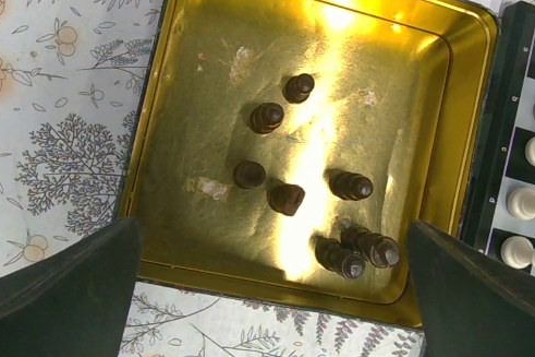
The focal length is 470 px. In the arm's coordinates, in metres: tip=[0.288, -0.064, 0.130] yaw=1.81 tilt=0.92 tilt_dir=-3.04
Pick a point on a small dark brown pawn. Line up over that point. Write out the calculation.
Small dark brown pawn: at (265, 117)
Spot straight below the gripper: (241, 211)
Offset right in the image: about 0.010 m
Offset up in the image: about 0.050 m
Image right, in the arm's axes = (cos(yaw), sin(yaw)) = (cos(1.81), sin(1.81)) = (-0.237, 0.972)
Image up, in the arm's axes = (-sin(yaw), cos(yaw)) = (-0.972, -0.237)
Move = offset right * image right + offset up * image up = 0.010 * (-0.237, 0.972) + 0.050 * (-0.972, -0.237) = (-0.051, -0.002) m
New position = tip + move = (0.288, -0.064) + (-0.051, -0.002) = (0.237, -0.066) m
Distance to move = sqrt((-0.051)^2 + (-0.002)^2) = 0.051 m
Lined up to begin with (within 0.02 m)? 0.051 >= 0.02, so no
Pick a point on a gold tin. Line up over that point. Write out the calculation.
Gold tin: at (278, 13)
Spot straight below the gripper: (241, 211)
Offset right in the image: about 0.020 m
Offset up in the image: about 0.113 m
Image right, in the arm's axes = (cos(yaw), sin(yaw)) = (cos(1.81), sin(1.81)) = (-0.237, 0.972)
Image up, in the arm's axes = (-sin(yaw), cos(yaw)) = (-0.972, -0.237)
Move = offset right * image right + offset up * image up = 0.020 * (-0.237, 0.972) + 0.113 * (-0.972, -0.237) = (-0.115, -0.007) m
New position = tip + move = (0.288, -0.064) + (-0.115, -0.007) = (0.173, -0.071) m
Distance to move = sqrt((-0.115)^2 + (-0.007)^2) = 0.115 m
Lined up to begin with (within 0.02 m)? 0.115 >= 0.02, so no
